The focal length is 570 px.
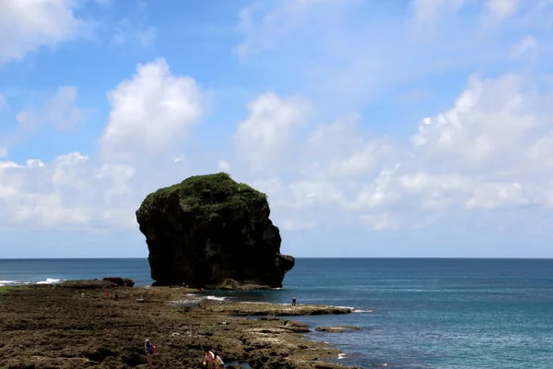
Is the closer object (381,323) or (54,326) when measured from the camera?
(54,326)

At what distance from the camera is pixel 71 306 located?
6259 centimetres

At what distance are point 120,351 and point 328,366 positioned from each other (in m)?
13.4

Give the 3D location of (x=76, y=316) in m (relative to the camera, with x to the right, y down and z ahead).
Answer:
(-18.35, 12.10, 52.62)

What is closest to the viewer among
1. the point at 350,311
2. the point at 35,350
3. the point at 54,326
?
the point at 35,350

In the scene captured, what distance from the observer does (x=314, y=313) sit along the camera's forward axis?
69.9 meters

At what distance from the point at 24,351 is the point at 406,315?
162 ft

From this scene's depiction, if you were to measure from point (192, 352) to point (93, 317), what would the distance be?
1815 centimetres

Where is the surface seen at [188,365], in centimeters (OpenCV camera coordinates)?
(-537, 1104, 3506)

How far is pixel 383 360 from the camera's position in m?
43.3

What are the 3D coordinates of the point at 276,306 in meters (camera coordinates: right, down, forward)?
(-0.06, 15.38, 72.44)

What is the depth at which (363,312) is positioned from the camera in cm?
7419

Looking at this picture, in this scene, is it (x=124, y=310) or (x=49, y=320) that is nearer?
(x=49, y=320)

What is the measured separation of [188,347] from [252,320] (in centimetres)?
1840

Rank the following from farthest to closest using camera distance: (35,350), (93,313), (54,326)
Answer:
(93,313), (54,326), (35,350)

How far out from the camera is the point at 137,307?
68.7 m

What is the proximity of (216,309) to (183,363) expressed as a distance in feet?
110

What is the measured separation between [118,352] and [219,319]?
955 inches

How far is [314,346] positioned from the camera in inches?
1805

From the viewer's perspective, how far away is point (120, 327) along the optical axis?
4838cm

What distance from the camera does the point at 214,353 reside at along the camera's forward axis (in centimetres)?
3925

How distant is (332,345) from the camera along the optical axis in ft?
155

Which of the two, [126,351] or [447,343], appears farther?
[447,343]
